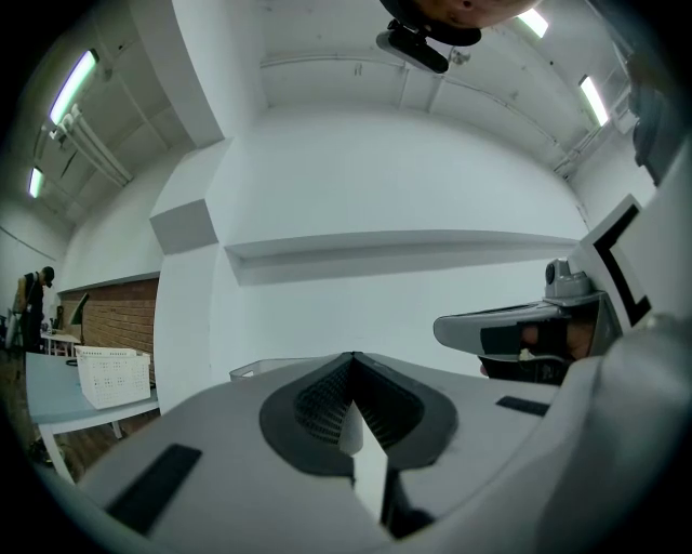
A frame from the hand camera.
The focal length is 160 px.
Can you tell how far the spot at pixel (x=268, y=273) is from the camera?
75.0 centimeters.

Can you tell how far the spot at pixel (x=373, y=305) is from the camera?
73.1 centimeters.

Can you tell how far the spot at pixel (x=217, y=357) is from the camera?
48.8 centimeters.

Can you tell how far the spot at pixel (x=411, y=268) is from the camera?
79.2 centimeters.

